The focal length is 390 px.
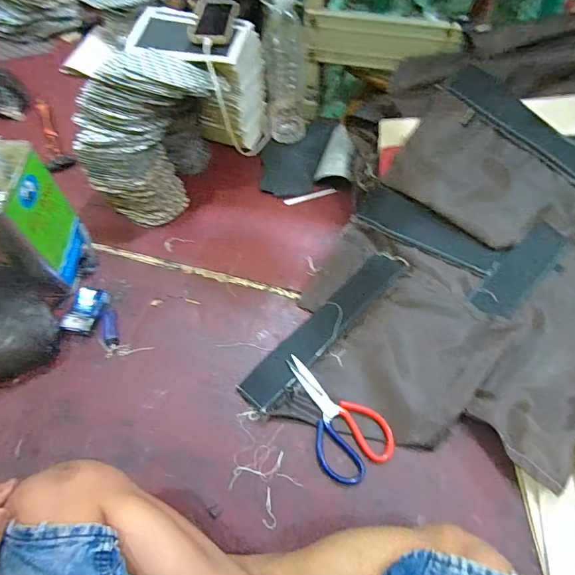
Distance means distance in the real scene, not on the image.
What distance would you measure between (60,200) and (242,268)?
0.385 m

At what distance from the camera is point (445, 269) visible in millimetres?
821

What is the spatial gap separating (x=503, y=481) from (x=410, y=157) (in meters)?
0.649

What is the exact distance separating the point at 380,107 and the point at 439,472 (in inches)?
29.40

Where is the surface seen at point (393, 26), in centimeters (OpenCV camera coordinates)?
(24.0, -59.1, 92.3)

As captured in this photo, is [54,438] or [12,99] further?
[12,99]

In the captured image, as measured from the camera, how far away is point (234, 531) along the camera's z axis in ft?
1.930

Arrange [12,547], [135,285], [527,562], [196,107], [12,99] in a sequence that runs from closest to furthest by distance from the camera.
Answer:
[12,547] < [527,562] < [135,285] < [196,107] < [12,99]

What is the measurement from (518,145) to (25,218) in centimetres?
96.5

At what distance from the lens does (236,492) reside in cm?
61.5

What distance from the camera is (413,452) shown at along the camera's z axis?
64.1 cm

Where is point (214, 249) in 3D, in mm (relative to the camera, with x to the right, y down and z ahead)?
(-165, -84, 884)

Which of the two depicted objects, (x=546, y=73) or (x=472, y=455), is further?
(x=546, y=73)

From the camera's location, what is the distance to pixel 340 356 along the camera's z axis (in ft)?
2.360

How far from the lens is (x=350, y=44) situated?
0.967 metres

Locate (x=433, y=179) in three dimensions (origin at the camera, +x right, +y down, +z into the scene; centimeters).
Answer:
(31.6, -23.2, 86.5)

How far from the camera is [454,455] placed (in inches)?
25.28

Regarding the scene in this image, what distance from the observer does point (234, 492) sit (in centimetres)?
61.5

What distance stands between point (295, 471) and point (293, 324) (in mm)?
273

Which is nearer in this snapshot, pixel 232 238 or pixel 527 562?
pixel 527 562

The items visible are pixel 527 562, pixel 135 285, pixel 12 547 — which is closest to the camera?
pixel 12 547

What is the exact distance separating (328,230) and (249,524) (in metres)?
0.599

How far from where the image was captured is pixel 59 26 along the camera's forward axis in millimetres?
1376
